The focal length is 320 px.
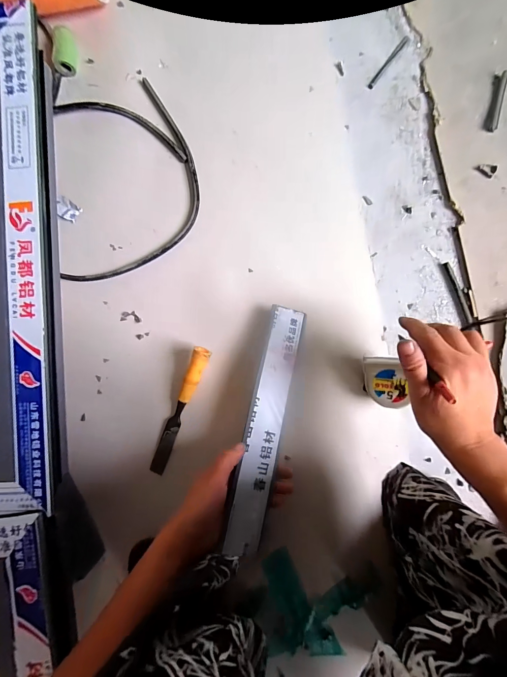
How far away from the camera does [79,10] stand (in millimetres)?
492

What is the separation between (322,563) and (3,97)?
0.70 meters

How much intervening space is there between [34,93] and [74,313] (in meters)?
0.26

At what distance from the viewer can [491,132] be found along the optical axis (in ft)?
1.52

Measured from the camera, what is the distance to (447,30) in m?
0.48

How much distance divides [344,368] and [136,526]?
1.290 feet

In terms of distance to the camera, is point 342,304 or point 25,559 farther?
point 342,304

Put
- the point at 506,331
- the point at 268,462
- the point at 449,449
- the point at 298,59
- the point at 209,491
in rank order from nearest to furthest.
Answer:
the point at 449,449, the point at 209,491, the point at 268,462, the point at 506,331, the point at 298,59

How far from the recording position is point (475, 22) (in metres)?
0.48

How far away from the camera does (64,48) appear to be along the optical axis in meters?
0.49

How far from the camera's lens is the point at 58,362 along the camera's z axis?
0.41 meters

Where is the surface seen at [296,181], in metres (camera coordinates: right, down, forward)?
(0.065, -0.237, 0.490)

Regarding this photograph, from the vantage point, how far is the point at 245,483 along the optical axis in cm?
39.8

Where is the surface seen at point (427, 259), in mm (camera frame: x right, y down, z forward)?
(252, -115, 472)

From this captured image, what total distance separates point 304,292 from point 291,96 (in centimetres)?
29.7

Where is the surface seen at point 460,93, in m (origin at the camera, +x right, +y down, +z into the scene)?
(0.303, -0.357, 0.474)

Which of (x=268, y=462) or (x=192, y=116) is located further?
(x=192, y=116)

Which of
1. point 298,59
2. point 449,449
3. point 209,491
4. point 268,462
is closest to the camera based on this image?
point 449,449

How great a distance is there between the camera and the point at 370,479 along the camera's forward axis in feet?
1.51

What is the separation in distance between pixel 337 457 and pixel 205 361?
0.775ft

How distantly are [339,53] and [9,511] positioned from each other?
2.436 feet

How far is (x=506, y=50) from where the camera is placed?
0.47 m
